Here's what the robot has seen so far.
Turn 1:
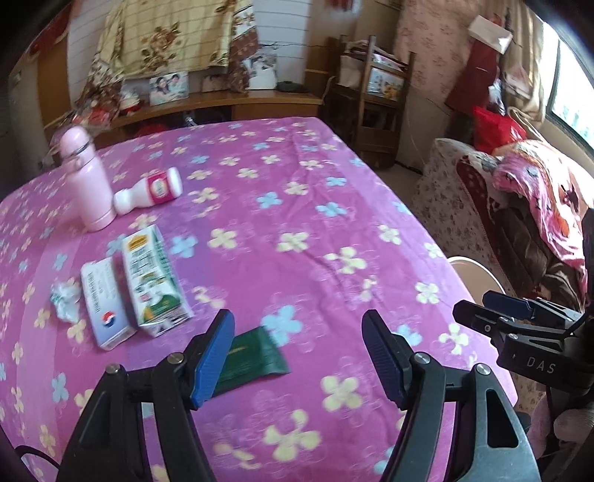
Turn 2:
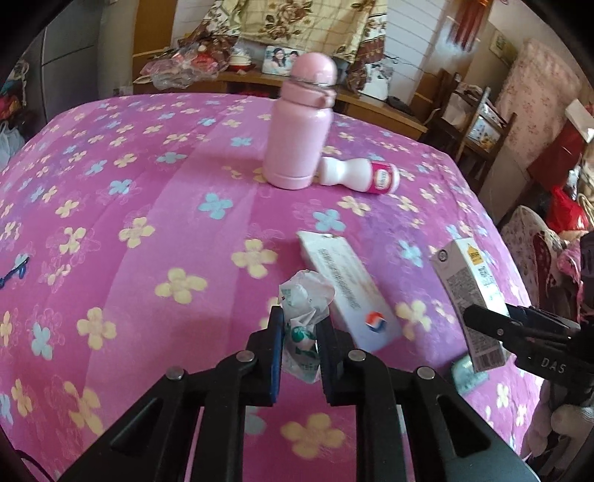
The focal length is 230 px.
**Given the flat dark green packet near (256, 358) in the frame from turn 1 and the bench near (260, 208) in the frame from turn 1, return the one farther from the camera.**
the bench

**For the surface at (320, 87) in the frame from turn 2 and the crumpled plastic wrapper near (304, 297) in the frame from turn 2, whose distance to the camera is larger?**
the surface at (320, 87) in the frame from turn 2

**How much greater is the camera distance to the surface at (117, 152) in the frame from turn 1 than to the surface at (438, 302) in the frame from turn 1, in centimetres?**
19.3 centimetres

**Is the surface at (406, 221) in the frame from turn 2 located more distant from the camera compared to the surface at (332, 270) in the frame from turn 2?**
yes

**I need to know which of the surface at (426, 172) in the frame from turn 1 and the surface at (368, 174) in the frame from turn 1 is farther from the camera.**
the surface at (426, 172) in the frame from turn 1

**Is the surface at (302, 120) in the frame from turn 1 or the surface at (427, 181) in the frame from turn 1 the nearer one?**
the surface at (302, 120) in the frame from turn 1

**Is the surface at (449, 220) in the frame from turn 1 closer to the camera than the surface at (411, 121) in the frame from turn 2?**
yes

